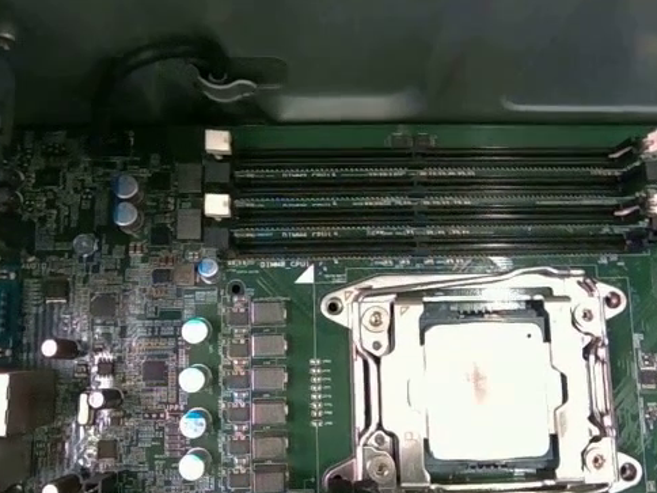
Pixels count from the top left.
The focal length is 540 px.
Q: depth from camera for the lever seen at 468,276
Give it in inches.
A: about 7.1 inches
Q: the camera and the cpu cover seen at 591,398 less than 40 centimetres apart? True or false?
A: true
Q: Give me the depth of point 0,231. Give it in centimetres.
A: about 15.6 centimetres
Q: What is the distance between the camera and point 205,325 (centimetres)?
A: about 16.5 centimetres
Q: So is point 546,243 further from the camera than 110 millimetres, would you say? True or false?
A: true
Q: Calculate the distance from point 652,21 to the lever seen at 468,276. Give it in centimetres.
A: about 8.5 centimetres
